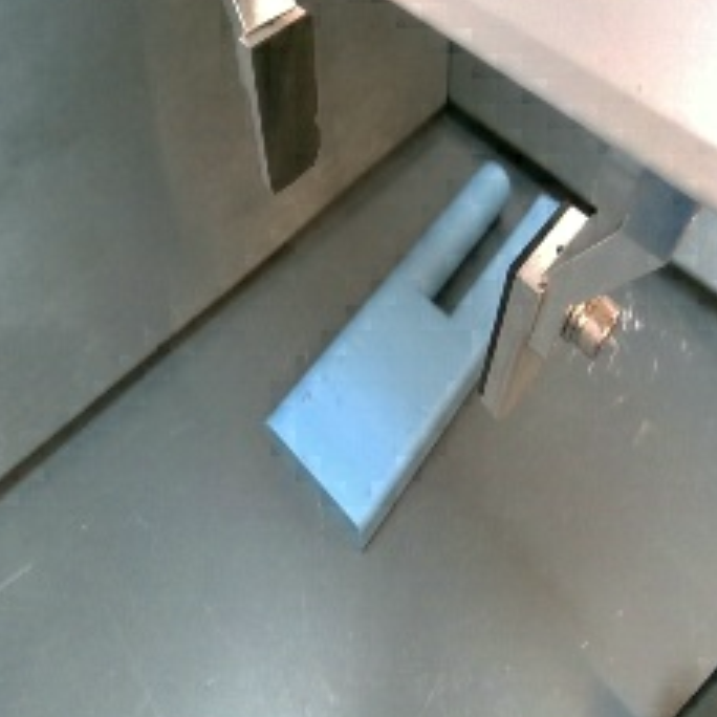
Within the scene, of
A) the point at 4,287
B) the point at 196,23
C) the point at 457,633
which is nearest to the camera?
the point at 457,633

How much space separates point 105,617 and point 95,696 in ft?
0.06

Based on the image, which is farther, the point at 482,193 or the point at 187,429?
the point at 482,193

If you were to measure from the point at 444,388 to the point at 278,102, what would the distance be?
0.329 ft

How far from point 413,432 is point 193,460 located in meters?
0.09

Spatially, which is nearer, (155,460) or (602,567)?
(602,567)

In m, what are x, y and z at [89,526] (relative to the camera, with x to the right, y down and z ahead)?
(-0.105, 0.049, 0.192)

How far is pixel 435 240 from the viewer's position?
0.736 ft

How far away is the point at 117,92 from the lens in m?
0.20

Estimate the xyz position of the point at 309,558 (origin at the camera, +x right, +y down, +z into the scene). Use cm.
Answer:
(-1.8, 5.6, 18.3)

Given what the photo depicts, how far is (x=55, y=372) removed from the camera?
0.20 m

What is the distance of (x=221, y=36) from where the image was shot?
22.1 centimetres

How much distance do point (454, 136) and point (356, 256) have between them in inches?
3.51

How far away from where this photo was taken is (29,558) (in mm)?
187

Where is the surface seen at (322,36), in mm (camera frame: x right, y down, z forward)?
(-18, -121, 244)

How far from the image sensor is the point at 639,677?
0.529 feet

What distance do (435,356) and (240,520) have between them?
9.0 centimetres

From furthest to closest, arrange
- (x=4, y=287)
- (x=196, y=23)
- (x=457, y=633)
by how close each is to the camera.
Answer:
(x=196, y=23) > (x=4, y=287) > (x=457, y=633)

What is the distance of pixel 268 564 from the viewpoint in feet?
0.60

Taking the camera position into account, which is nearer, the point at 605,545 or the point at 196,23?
the point at 605,545

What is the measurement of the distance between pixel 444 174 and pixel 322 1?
9.2cm

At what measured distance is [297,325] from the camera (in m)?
0.23

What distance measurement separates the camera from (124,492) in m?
0.20
